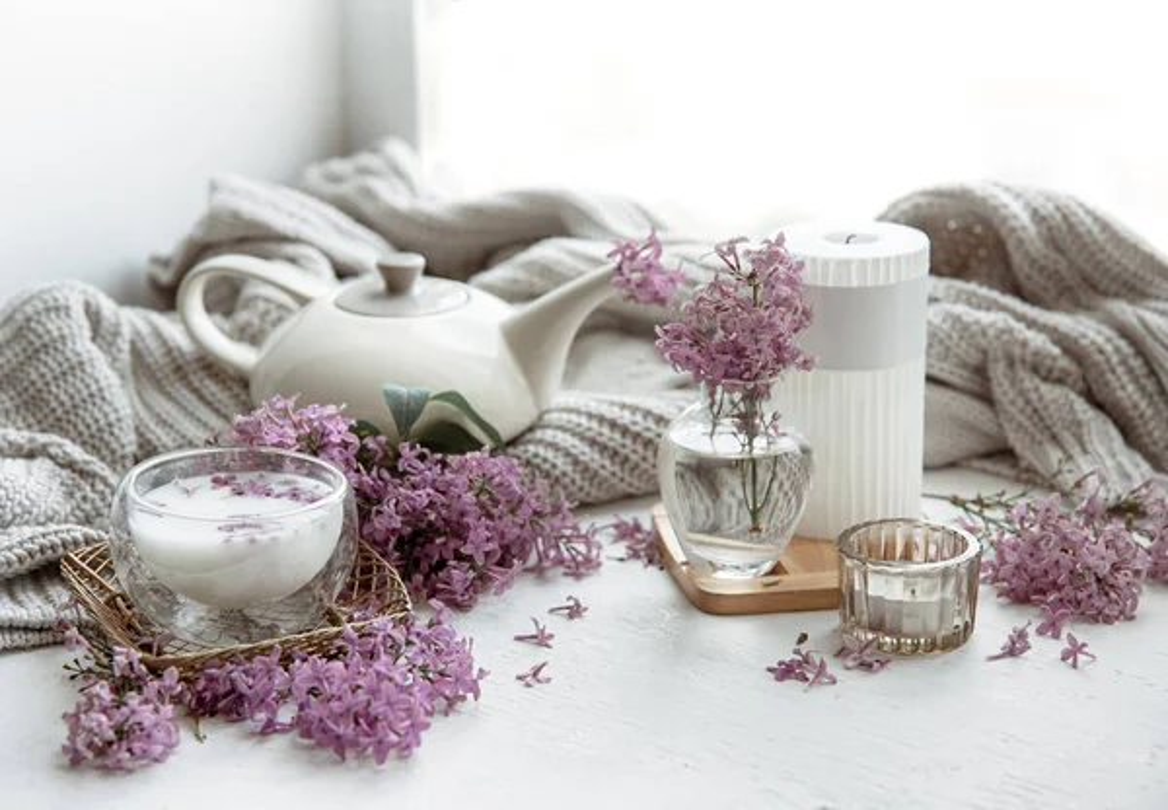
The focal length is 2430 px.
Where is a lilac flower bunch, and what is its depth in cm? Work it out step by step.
Location: (287, 694)
Edge pixels: (69, 725), (481, 670)
Size in pixels = sqrt((481 - 69)**2 + (725 - 670)**2) = 416 px
True size ~ 16.6 cm
Depth = focal length * true size / size in pixels = 2430 * 16.6 / 416 = 97.0 cm
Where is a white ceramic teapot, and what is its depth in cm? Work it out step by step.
Location: (403, 339)
Edge pixels: (189, 328), (567, 347)
Size in pixels = sqrt((567 - 189)**2 + (347 - 328)**2) = 378 px
True size ~ 18.2 cm
Depth = focal length * true size / size in pixels = 2430 * 18.2 / 378 = 117.0 cm
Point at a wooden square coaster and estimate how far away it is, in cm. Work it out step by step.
Location: (758, 592)
Edge pixels: (666, 567), (838, 587)
Size in pixels = sqrt((838 - 666)**2 + (587 - 567)**2) = 173 px
True size ~ 7.7 cm
Depth = focal length * true size / size in pixels = 2430 * 7.7 / 173 = 108.2 cm
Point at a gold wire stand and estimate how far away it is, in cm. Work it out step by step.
Location: (189, 655)
Edge pixels: (80, 624), (407, 608)
Size in pixels = sqrt((407 - 80)**2 + (624 - 608)**2) = 327 px
True size ~ 14.1 cm
Depth = focal length * true size / size in pixels = 2430 * 14.1 / 327 = 104.8 cm
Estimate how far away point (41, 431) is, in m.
1.180
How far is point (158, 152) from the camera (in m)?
1.409
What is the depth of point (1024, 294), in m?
1.280
